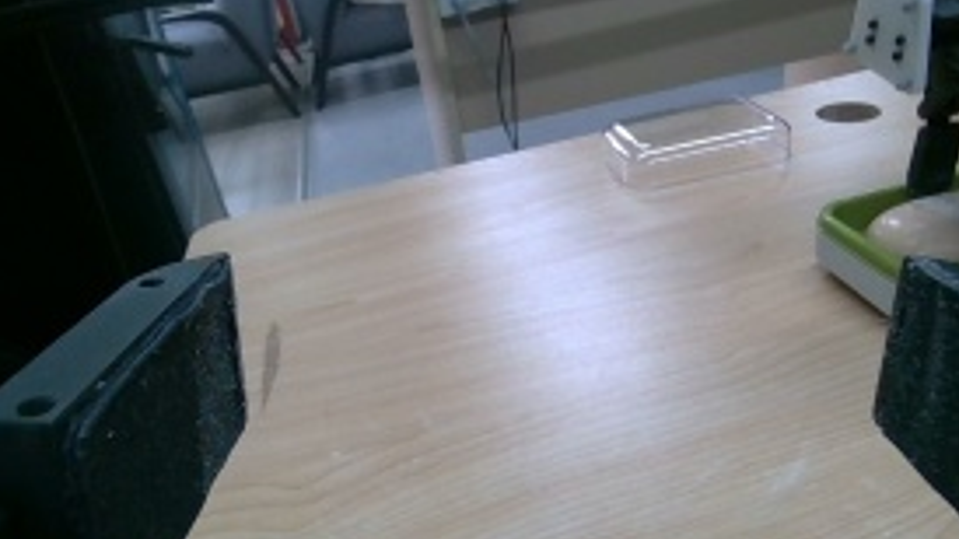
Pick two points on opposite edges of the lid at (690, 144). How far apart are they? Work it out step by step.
Physical size ≈ 13.5 cm
Endpoints: (606, 161), (785, 125)
Size in pixels = √((785 − 606)² + (161 − 125)²) = 183 px
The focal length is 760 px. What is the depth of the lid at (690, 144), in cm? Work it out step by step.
Depth = focal length × physical size ÷ size in pixels = 760 × 13.5 ÷ 183 = 56.1 cm
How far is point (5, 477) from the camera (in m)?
0.064
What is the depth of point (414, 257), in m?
0.529
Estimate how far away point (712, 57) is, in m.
1.634
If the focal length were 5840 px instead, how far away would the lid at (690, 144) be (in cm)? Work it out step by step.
Depth = focal length × physical size ÷ size in pixels = 5840 × 13.5 ÷ 183 = 430.8 cm
